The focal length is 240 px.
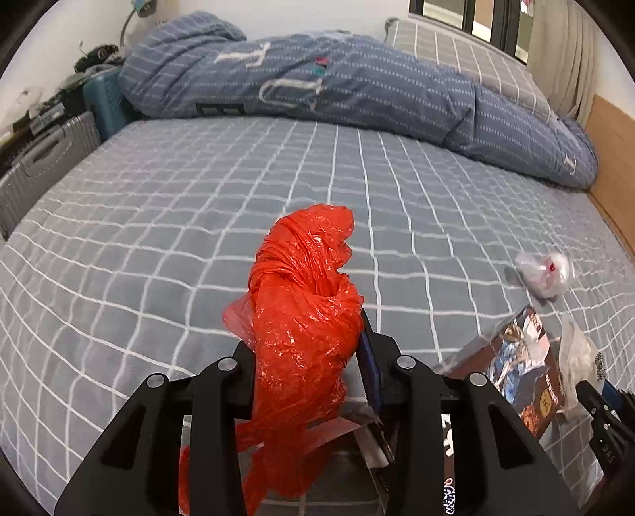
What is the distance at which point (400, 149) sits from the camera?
462 mm

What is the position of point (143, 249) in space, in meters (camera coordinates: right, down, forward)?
(-0.179, -0.011, 0.208)

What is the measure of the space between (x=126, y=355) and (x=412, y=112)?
643mm

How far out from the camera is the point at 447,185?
0.377 m

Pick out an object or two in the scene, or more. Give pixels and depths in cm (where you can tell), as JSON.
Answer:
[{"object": "grey suitcase", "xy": [43, 158]}, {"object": "crumpled red bag", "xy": [305, 317], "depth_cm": 8.4}]

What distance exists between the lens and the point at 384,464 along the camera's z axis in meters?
0.079

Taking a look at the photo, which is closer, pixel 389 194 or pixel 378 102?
pixel 389 194

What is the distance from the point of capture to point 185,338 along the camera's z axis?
0.509 ft

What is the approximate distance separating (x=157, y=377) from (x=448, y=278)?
9.46 inches

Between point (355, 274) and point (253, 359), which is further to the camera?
point (355, 274)

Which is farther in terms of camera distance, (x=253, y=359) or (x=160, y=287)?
(x=160, y=287)

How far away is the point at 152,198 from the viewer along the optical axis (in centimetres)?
27.9

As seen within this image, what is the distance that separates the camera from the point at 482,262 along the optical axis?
235mm

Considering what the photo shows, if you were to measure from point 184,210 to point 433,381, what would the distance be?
0.975 ft

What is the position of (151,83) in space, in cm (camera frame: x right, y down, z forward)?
(-49.3, -53.6, 46.0)

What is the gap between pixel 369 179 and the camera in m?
0.346

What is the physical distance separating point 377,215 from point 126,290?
11.09 inches

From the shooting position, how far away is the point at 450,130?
480 millimetres
